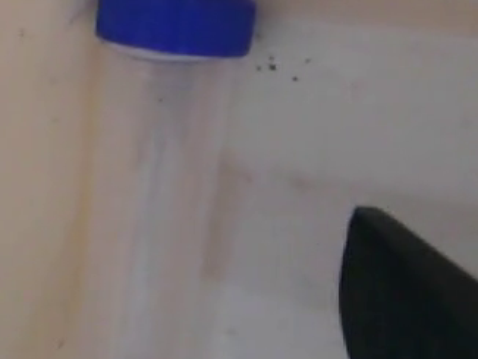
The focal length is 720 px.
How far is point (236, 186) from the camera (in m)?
0.178
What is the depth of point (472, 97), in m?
0.153
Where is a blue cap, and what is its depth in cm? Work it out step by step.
Pixel: (175, 18)
Opposite edges: (99, 9), (253, 31)
Span in pixels = √((253 − 99)² + (31 − 9)²) = 156 px
Physical span ≈ 3.3 cm
Depth = focal length × physical span ÷ span in pixels = 720 × 3.3 ÷ 156 = 15.2 cm
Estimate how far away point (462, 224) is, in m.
0.157
